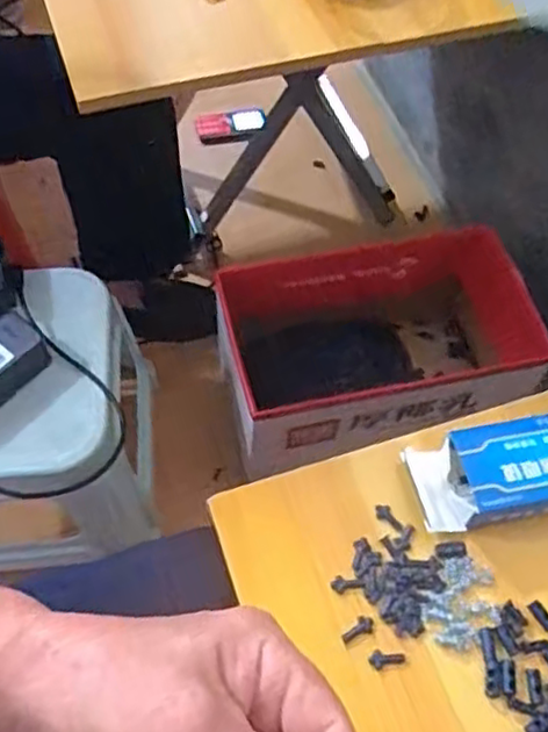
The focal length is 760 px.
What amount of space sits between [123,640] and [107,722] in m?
0.026

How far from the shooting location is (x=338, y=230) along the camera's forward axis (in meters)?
1.234

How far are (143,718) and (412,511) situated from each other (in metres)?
0.263

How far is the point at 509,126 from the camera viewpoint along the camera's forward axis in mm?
1305

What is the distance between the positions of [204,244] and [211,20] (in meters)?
0.485

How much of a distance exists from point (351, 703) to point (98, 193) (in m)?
0.750

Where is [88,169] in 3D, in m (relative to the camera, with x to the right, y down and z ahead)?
(-0.238, -0.253, 0.963)

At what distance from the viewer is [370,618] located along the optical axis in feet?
1.470

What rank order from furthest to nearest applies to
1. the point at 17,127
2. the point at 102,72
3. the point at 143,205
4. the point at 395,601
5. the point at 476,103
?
the point at 476,103 > the point at 143,205 > the point at 17,127 > the point at 102,72 > the point at 395,601

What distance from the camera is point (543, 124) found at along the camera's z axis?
128.1 cm

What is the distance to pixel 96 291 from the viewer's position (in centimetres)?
86.8

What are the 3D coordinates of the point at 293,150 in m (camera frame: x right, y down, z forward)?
(0.033, -0.367, 1.269)

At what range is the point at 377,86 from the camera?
128.5 cm

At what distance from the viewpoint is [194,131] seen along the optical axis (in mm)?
1350

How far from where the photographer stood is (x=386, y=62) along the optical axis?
4.076 ft

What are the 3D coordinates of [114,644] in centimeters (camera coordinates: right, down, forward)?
(-5.5, 9.6, 26.8)

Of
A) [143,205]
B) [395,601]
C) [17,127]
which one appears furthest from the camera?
[143,205]

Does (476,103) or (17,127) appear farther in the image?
(476,103)

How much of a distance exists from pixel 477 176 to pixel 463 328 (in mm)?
404

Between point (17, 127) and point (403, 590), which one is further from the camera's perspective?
point (17, 127)

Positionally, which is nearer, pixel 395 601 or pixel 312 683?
pixel 312 683

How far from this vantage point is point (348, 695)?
428 millimetres

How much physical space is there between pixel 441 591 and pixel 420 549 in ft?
0.090
